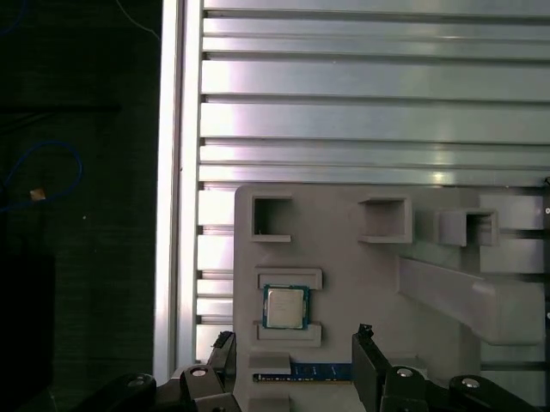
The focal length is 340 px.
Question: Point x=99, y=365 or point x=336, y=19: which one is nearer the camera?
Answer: Point x=336, y=19 is nearer the lens.

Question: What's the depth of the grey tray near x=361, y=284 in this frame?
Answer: I'd estimate 0.298 m.

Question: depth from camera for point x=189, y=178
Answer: Maybe 0.308 m.

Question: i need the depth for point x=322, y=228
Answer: I'd say 0.300 m.

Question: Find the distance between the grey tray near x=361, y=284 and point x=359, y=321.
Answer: 0.032 m or so.

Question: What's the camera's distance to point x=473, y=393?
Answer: 0.098 m from the camera.

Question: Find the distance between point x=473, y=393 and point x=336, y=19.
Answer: Estimated: 0.316 m.

